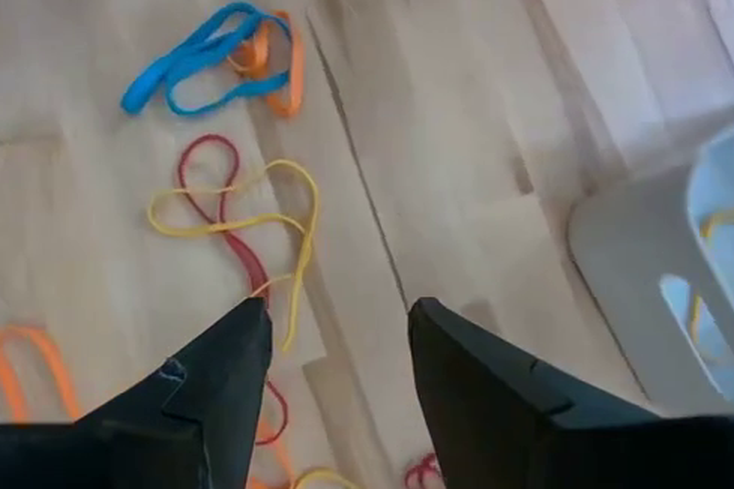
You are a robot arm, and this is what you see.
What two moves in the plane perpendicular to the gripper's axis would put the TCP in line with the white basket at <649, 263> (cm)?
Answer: 13.2 centimetres right, then 2.4 centimetres down
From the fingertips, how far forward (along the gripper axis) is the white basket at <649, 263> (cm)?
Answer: 8.9 centimetres
